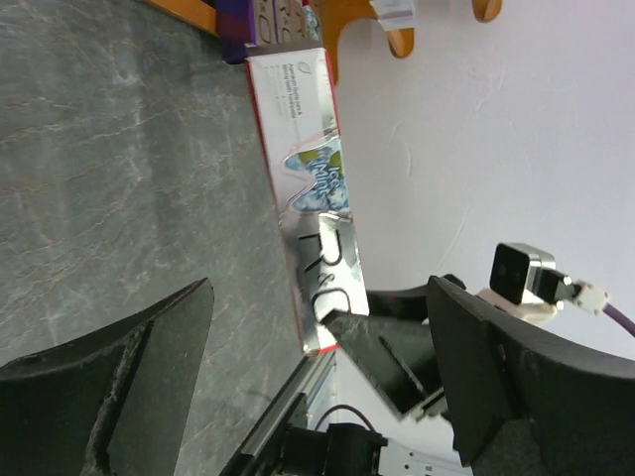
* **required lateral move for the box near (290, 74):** left
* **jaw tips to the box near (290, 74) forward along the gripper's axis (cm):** 14.6
